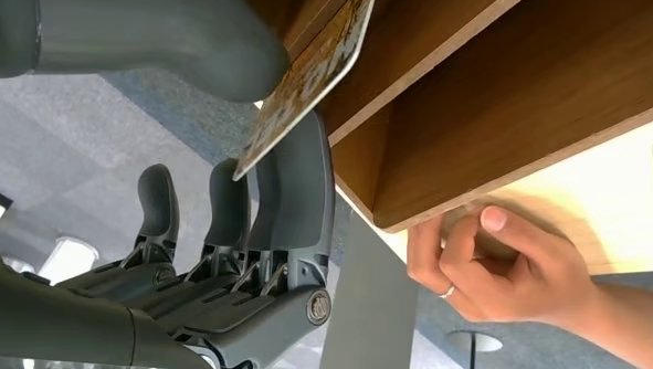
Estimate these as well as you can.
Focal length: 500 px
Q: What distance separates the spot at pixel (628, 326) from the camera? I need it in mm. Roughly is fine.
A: Roughly 361 millimeters
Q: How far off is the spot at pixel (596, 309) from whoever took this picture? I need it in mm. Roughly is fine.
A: Roughly 354 millimeters
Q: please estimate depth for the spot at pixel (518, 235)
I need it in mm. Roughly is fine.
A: Roughly 326 millimeters
